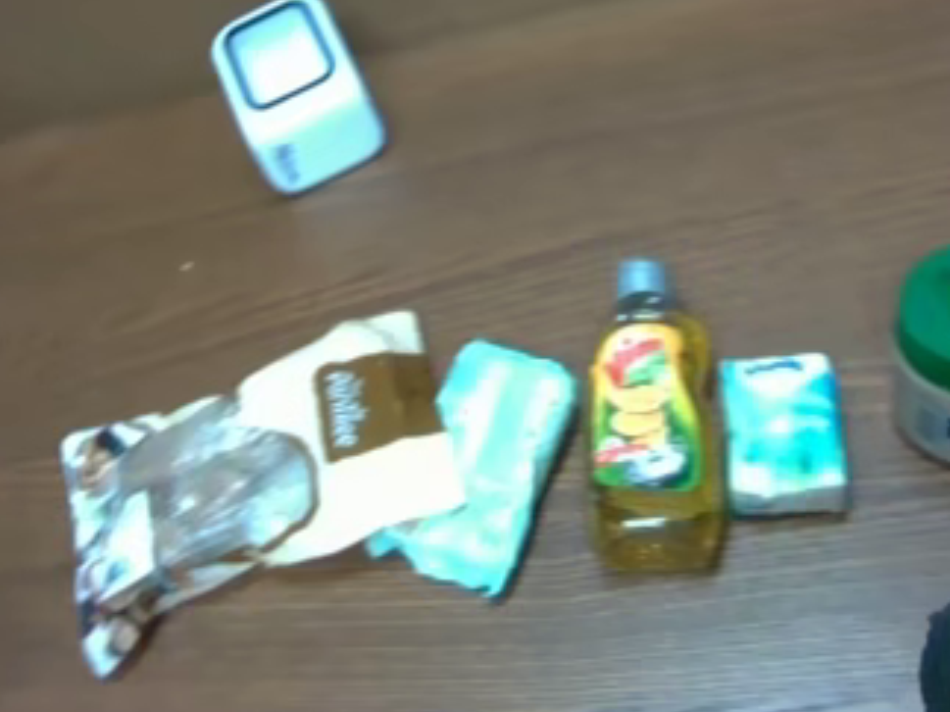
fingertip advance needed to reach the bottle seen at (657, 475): 11.2 inches
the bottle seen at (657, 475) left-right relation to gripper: Right
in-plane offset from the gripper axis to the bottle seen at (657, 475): Right: 3.3 inches, down: 7.1 inches
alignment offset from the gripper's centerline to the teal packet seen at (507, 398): Right: 0.7 inches, down: 7.3 inches
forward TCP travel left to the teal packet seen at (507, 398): 14.1 inches
